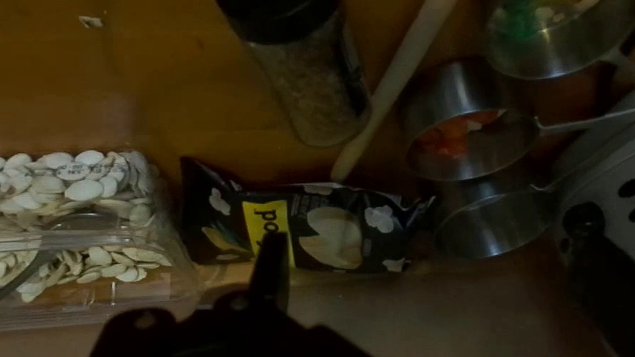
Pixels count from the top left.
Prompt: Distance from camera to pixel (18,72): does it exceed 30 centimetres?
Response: No

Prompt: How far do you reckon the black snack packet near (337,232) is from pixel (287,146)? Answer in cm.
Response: 6.5 centimetres

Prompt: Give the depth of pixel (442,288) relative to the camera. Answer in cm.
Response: 42.9 centimetres

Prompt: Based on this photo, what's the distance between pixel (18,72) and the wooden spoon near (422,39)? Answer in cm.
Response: 18.9 centimetres

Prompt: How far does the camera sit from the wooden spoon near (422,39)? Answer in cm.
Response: 23.5 centimetres

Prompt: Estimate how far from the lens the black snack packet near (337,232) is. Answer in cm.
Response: 33.6 centimetres

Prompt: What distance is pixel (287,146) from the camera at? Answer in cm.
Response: 32.2 centimetres

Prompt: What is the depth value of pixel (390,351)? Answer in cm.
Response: 40.3 centimetres

